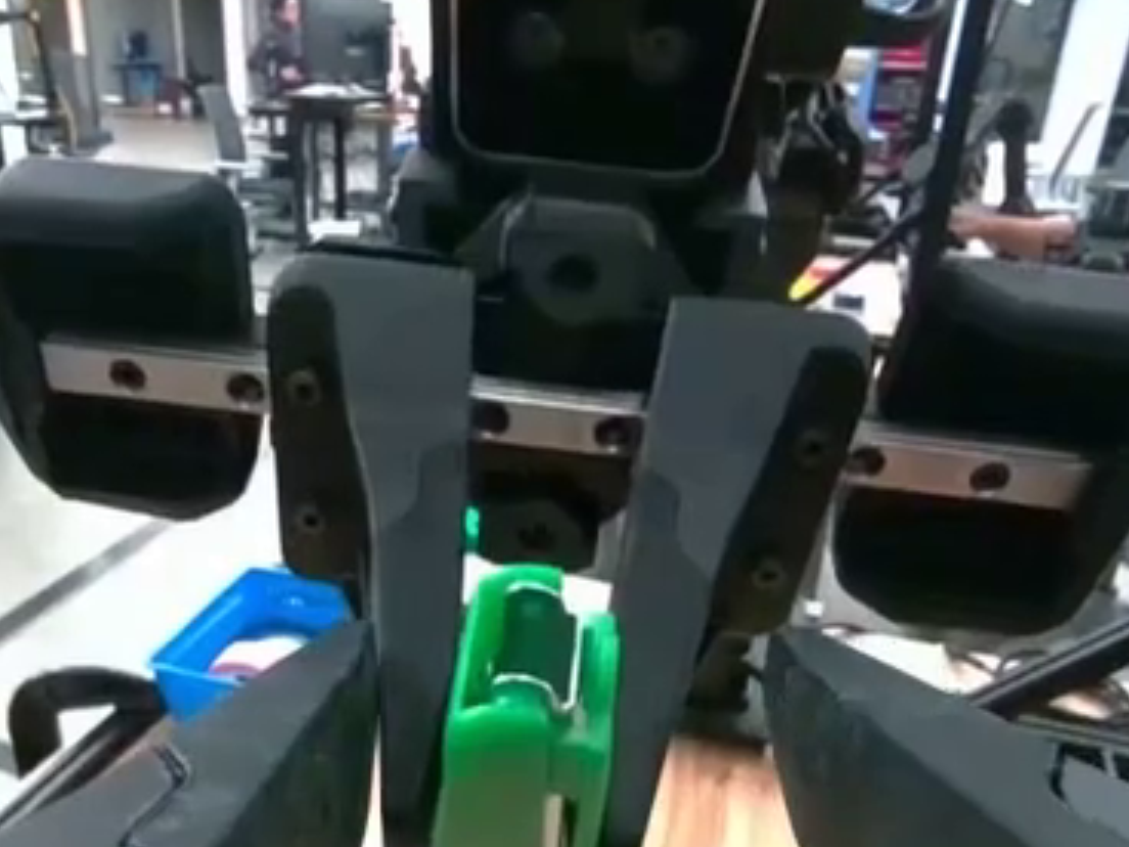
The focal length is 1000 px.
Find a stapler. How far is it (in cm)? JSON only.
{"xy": [520, 734], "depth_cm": 9.4}
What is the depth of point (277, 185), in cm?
516.4
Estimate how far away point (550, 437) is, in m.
0.16
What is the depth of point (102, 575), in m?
2.79
